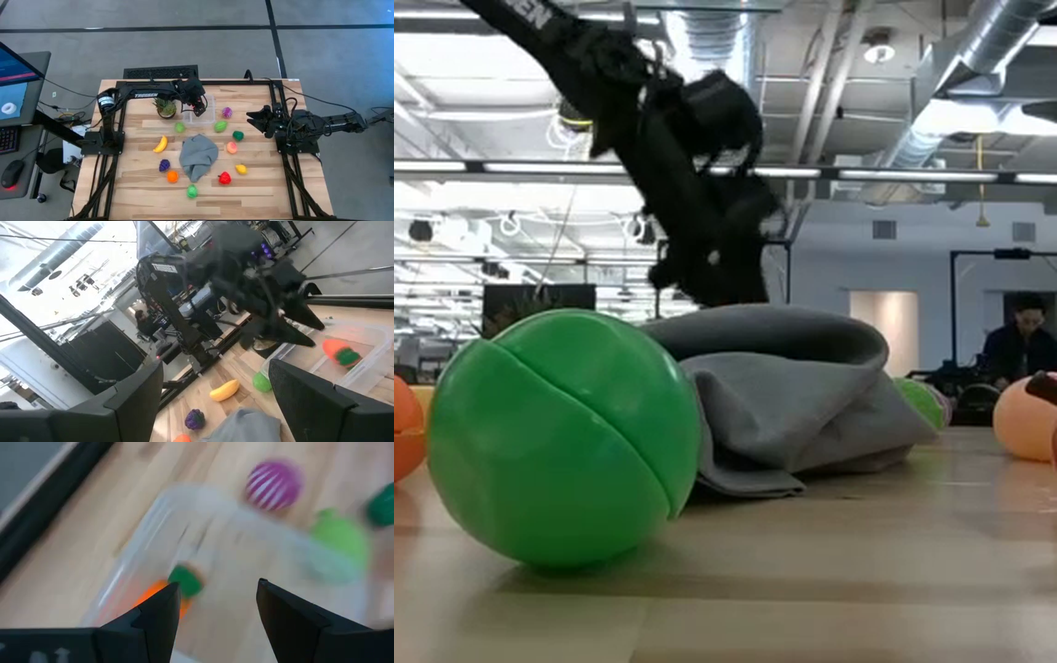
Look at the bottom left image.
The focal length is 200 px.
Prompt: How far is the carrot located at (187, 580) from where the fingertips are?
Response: roughly 60 millimetres

